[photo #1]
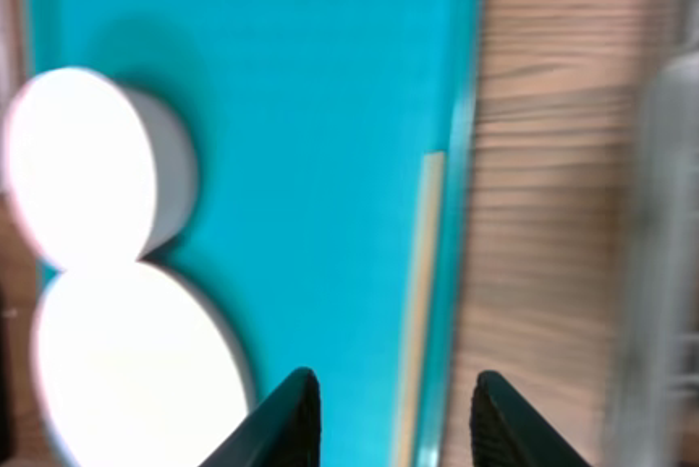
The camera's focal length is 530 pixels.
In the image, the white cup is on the left.
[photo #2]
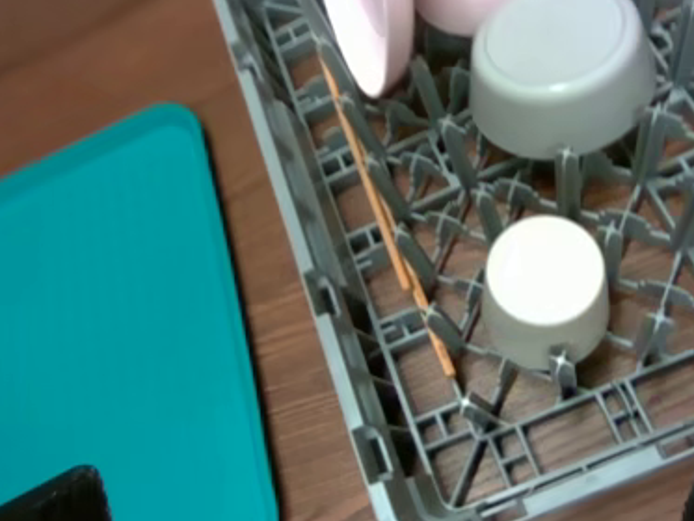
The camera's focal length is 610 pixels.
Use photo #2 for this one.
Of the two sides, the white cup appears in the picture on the right.
